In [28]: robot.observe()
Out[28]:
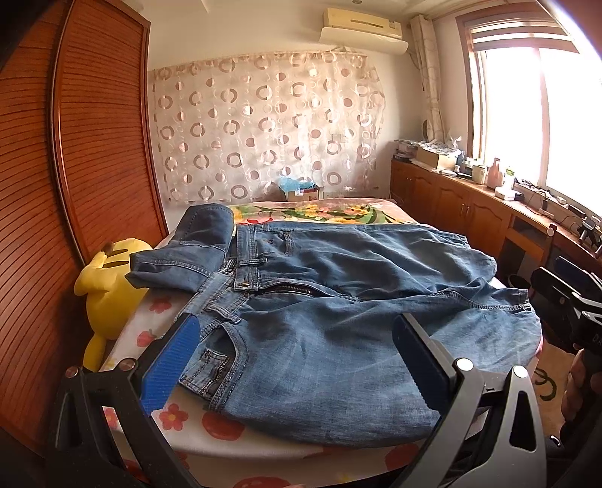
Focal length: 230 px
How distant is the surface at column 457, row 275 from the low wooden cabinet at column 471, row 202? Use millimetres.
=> 1315 mm
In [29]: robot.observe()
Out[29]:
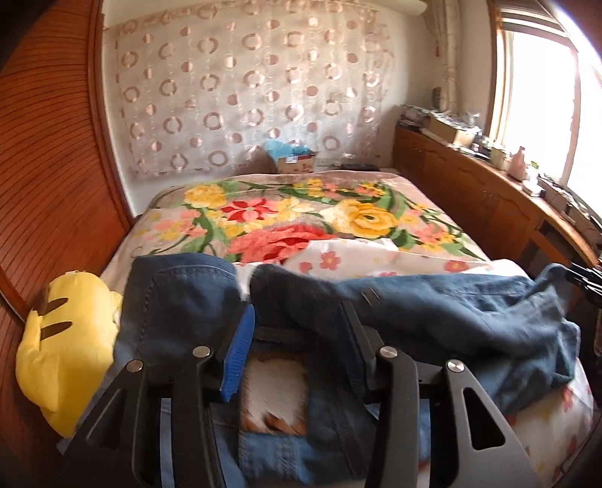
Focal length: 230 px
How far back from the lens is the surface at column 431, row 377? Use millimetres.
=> 61 mm
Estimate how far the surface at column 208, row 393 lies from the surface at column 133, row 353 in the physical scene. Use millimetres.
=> 169 mm
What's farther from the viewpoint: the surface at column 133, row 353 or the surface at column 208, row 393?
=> the surface at column 133, row 353
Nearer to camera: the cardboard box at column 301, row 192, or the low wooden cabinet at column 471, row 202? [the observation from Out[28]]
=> the low wooden cabinet
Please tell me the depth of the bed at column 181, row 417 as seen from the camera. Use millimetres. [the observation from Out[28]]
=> 179 mm
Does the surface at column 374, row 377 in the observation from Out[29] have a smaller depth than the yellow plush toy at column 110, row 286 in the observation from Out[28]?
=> yep
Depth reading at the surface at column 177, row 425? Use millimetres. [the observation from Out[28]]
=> 169 mm
